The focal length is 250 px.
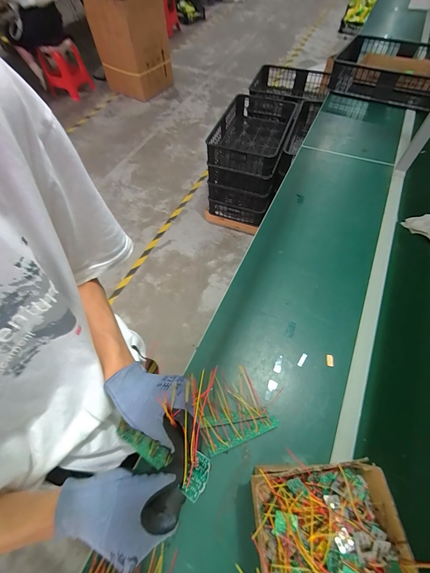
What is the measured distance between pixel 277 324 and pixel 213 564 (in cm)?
53.6

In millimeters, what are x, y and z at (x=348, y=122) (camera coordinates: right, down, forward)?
(678, -837, 1288)

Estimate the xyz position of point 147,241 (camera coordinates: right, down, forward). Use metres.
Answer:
(-0.517, -0.346, 1.946)

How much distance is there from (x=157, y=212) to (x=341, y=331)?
68.41 inches

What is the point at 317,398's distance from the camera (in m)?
0.647

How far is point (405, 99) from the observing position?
134.5cm

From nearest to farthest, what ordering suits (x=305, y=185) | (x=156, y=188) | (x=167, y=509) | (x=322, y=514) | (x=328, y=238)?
(x=167, y=509) < (x=322, y=514) < (x=328, y=238) < (x=305, y=185) < (x=156, y=188)

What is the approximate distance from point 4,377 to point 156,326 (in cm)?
134.9

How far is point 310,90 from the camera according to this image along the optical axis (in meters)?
1.930

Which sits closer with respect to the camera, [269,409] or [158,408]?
[158,408]

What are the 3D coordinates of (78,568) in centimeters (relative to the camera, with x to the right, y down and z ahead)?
(-56.9, 117.3, 105.2)

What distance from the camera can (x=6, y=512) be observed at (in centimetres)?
26.8

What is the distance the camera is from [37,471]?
0.324m

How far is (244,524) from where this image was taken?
529 millimetres

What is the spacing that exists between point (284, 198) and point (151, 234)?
1.183 m

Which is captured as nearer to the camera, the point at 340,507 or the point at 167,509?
the point at 167,509

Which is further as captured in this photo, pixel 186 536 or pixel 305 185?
pixel 305 185

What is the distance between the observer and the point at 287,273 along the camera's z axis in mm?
840

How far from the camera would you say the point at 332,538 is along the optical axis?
40.7 cm

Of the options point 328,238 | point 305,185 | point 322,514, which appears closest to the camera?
point 322,514

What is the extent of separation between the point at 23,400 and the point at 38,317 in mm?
105

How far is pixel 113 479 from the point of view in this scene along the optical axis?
0.949 ft

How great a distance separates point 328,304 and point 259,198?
100.6 cm
